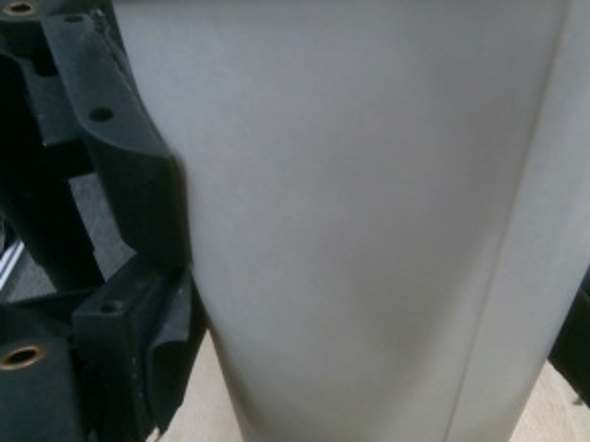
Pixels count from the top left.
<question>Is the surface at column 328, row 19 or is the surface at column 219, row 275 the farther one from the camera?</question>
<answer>the surface at column 219, row 275</answer>
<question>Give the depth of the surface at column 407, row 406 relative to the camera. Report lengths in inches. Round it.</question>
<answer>3 inches</answer>
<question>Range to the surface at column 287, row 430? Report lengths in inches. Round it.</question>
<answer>3 inches</answer>
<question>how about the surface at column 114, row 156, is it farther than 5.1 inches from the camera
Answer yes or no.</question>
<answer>no</answer>
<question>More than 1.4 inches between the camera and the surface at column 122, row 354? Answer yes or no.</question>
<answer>yes</answer>
